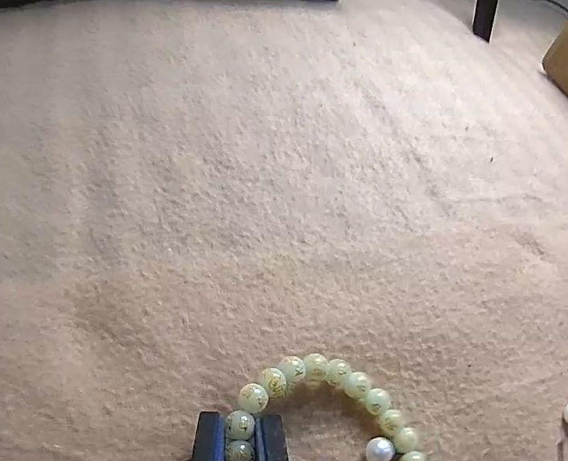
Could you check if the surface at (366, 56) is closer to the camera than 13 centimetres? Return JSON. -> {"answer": false}
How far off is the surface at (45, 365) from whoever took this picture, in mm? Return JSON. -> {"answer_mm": 121}
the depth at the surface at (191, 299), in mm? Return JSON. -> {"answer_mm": 143}
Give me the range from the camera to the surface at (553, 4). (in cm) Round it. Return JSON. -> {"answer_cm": 45}
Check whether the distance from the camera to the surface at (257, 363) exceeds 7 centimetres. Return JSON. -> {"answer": true}
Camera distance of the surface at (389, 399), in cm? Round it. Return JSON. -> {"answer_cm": 14}
